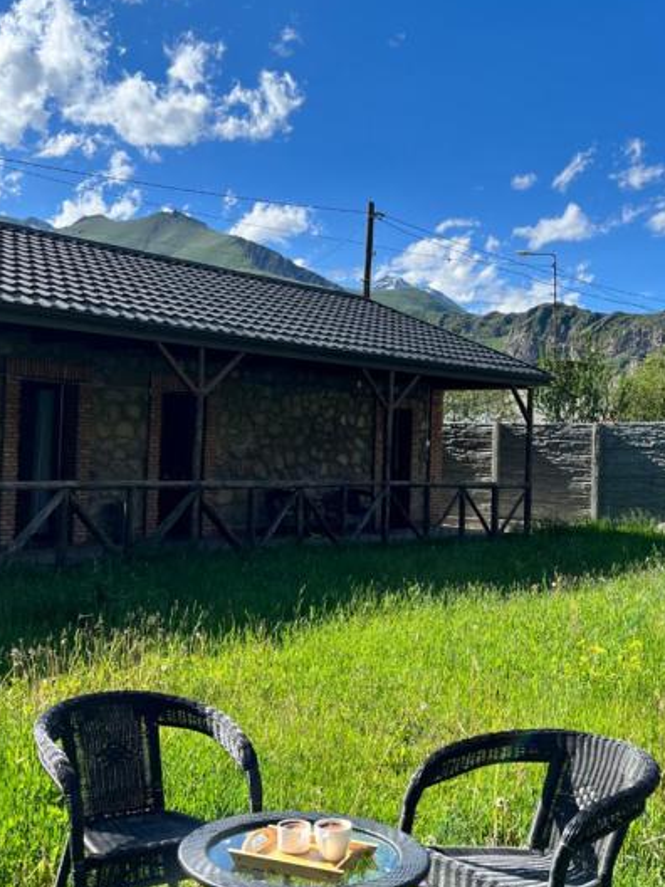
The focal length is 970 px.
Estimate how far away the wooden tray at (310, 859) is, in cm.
236.3
